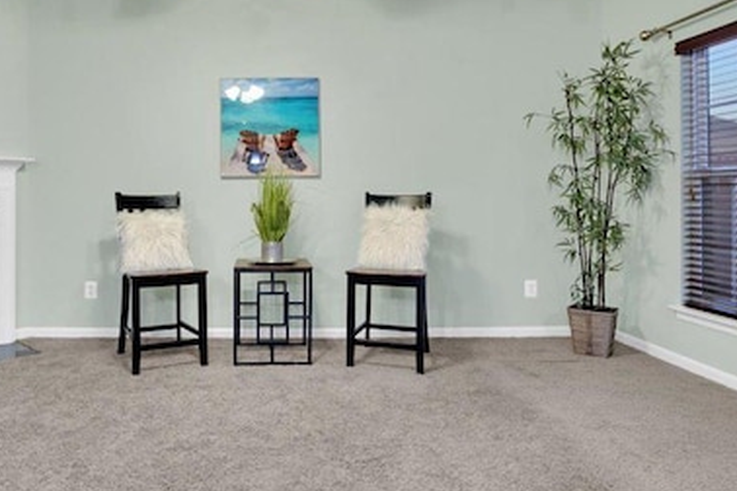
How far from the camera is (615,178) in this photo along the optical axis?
4.00 m

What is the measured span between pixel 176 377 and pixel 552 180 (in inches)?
111

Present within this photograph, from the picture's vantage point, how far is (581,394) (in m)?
3.12

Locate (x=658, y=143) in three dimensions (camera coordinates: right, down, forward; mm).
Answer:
(1704, -633, 3850)

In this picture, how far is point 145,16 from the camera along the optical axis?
12.3 ft

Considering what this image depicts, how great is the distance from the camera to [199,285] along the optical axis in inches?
130

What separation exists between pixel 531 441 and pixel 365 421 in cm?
65

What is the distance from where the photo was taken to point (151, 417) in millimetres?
2492

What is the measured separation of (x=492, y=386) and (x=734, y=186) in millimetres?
1636

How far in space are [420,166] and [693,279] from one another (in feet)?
5.58

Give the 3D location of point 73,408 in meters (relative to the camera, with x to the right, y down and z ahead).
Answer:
(-1.36, 0.75, 2.55)

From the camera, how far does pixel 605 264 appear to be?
399 centimetres

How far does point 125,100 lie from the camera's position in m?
3.77

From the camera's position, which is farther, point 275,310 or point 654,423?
point 275,310

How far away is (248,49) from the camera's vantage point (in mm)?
3872

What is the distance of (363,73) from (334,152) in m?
0.59

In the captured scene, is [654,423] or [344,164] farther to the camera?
[344,164]

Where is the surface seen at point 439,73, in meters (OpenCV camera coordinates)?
(0.47, -1.21, 4.14)

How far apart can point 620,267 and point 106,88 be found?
11.9 feet

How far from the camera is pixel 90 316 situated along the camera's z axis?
12.5 feet
